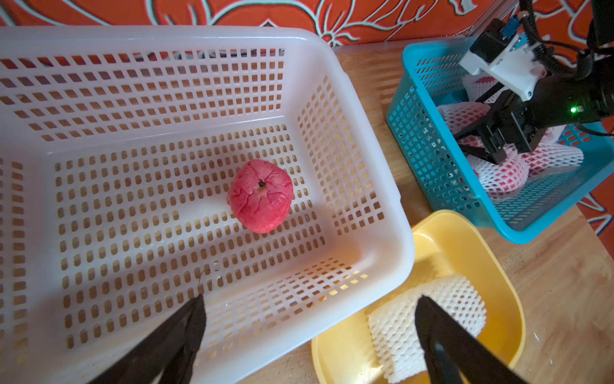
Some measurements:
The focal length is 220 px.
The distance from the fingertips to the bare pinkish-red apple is 127 millimetres.
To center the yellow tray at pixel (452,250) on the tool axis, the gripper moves 200 millimetres right and 124 millimetres down.
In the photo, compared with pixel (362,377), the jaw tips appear higher.
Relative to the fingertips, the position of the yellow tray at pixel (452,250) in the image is higher.
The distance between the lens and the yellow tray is 302 millimetres.
